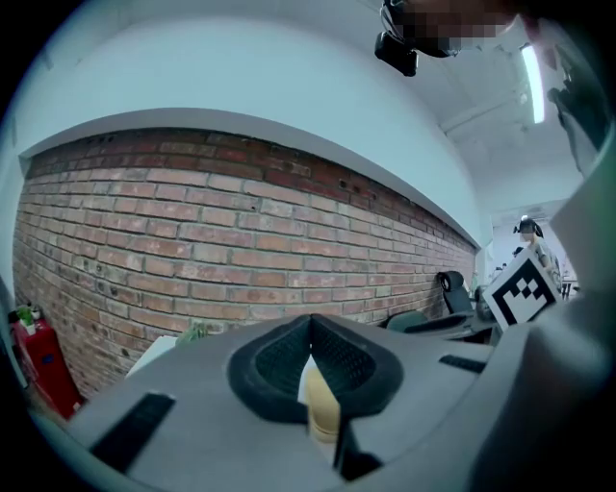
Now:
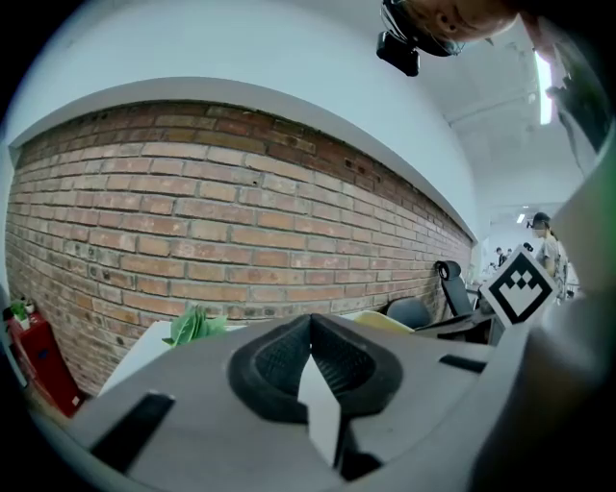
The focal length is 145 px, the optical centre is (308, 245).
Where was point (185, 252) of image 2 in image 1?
[188, 273]
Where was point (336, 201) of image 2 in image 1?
[332, 221]
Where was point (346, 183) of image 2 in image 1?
[342, 203]
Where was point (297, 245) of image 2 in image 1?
[294, 265]
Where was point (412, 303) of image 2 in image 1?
[413, 316]
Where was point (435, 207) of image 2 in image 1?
[434, 218]
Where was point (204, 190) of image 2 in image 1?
[206, 216]
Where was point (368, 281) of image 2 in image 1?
[366, 297]
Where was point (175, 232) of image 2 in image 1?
[179, 254]
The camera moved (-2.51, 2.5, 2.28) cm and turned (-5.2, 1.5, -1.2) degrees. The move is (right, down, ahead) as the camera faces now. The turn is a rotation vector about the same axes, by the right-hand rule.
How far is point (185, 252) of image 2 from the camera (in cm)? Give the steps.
Match in image 1: (188, 273)
Lens distortion: too large to triangulate
Estimated depth ≈ 33.0 cm
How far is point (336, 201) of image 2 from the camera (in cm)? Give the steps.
Match in image 1: (332, 221)
Lens distortion: small
Corrected for the turn = (332, 221) rotated by (5.2, -1.5, 1.2) degrees = (329, 208)
Shift in x = 329 − 336 = -7 px, too small to triangulate
Estimated depth ≈ 52.1 cm
